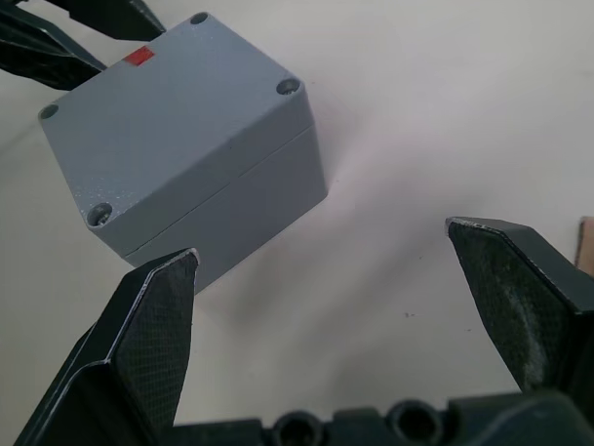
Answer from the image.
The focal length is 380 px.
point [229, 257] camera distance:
5.5 in
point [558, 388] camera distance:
2.5 in
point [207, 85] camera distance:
4.8 in
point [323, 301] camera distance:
5.2 in
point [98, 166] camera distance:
4.4 in
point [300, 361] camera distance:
4.8 in
